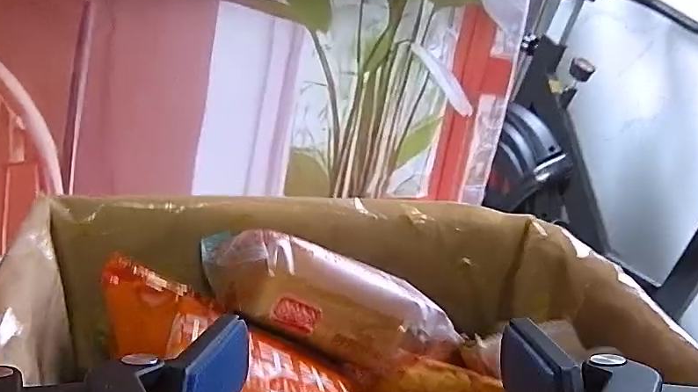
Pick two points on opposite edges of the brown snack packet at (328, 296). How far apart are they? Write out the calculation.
Actual size ≈ 4.1 cm
Endpoints: (310, 344), (344, 258)
Apparent size = sqrt((344 - 310)^2 + (344 - 258)^2) = 92 px
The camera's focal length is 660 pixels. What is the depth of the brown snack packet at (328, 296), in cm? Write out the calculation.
Depth = focal length * actual size / apparent size = 660 * 4.1 / 92 = 29.4 cm
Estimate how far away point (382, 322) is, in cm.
28.7
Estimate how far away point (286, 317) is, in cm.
26.8
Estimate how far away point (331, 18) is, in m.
0.562
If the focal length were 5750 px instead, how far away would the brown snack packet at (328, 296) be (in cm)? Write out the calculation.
Depth = focal length * actual size / apparent size = 5750 * 4.1 / 92 = 256.2 cm
